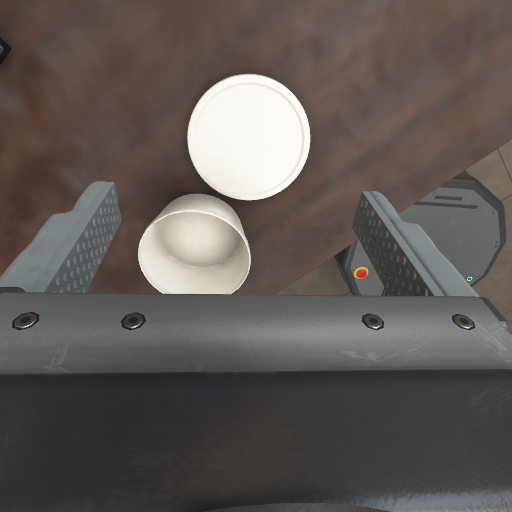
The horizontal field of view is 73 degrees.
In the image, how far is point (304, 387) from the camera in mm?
60

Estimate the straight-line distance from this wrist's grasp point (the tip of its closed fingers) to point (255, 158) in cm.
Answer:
15.3

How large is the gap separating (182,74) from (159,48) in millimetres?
23

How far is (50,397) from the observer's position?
0.055m

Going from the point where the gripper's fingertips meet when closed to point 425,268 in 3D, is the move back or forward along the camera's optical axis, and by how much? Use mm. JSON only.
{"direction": "back", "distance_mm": 48}

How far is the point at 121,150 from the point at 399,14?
24.4 cm

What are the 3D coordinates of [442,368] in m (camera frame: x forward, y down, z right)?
(0.068, 0.022, 0.037)

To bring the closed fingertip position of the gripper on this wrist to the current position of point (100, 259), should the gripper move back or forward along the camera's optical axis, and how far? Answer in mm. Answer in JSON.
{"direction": "back", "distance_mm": 28}

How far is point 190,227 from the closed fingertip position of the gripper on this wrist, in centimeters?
19.0

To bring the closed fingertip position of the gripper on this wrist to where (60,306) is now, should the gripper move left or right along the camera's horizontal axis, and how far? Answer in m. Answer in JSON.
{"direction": "left", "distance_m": 0.034}

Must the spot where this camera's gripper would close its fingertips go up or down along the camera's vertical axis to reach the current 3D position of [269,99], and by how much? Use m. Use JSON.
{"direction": "up", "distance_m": 0.102}

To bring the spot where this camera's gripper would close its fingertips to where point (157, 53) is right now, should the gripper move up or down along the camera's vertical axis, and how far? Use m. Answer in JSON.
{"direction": "up", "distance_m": 0.130}

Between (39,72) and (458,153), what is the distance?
0.358 meters

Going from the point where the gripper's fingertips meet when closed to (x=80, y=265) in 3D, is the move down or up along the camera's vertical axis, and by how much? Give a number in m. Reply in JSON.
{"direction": "down", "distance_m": 0.027}

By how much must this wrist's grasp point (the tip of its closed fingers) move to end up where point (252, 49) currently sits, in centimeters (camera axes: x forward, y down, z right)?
(10.1, -13.4, 0.4)

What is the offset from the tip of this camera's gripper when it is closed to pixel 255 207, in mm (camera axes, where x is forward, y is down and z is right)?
(174, -24, 7)

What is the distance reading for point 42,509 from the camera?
0.142 feet

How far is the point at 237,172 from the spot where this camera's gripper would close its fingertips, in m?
0.155

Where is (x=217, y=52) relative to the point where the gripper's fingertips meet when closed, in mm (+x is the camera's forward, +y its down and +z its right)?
(102, -132, -22)

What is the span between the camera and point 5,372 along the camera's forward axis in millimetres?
61
